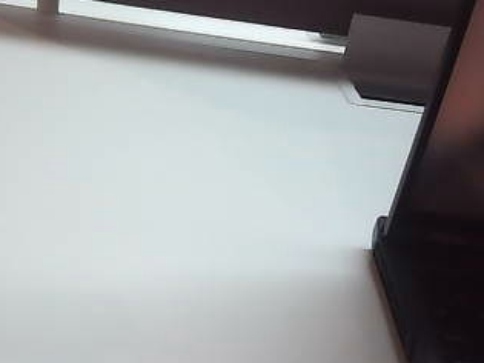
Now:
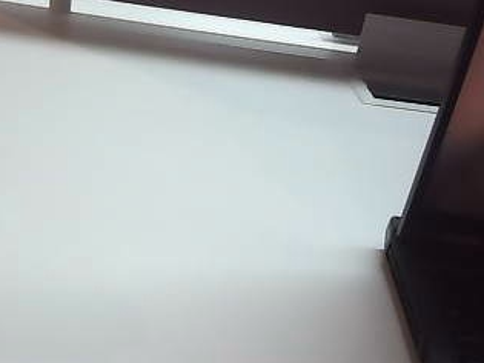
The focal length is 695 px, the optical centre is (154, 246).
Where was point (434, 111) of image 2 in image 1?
[420, 111]
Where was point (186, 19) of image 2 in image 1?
[174, 19]
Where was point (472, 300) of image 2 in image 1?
[459, 300]
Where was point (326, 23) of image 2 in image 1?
[313, 23]
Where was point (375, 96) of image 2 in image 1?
[362, 96]
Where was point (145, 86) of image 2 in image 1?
[133, 87]
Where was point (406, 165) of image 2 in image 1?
[394, 165]
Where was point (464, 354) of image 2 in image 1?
[451, 353]
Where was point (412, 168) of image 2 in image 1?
[400, 168]
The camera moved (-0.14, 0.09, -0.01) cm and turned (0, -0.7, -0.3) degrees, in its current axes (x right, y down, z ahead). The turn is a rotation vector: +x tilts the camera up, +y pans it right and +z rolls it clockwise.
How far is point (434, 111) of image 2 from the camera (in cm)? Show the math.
Match in image 1: (420, 111)
Lens distortion: small
Without the rotation = (420, 111) rotated by (0, 0.7, 0.3) degrees = (430, 112)
Parallax in x = 430 − 434 = -4 px, too small to triangulate
Depth by eye ≈ 65.1 cm
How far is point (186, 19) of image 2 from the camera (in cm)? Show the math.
Match in image 1: (174, 19)
Lens distortion: small
Without the rotation = (174, 19) rotated by (0, 0.7, 0.3) degrees = (184, 19)
Parallax in x = 184 − 186 = -2 px, too small to triangulate
Depth by eye ≈ 80.1 cm
